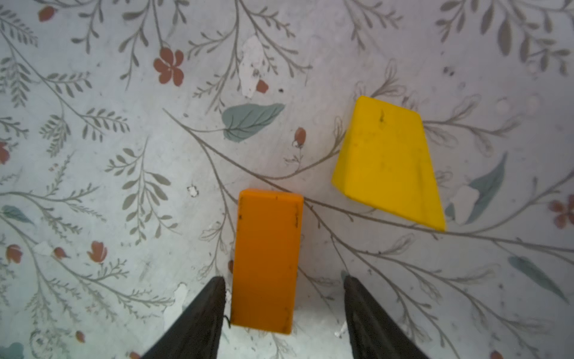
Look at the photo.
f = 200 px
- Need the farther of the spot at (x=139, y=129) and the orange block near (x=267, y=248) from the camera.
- It would be the spot at (x=139, y=129).
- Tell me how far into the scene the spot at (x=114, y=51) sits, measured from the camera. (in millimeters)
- I'd say 108 mm.
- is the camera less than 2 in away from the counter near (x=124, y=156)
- no
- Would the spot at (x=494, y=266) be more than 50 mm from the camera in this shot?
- yes
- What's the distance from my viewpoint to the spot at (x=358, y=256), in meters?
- I'd say 0.097 m.
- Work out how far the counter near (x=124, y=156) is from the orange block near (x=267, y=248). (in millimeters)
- Roughly 92 mm in a straight line.
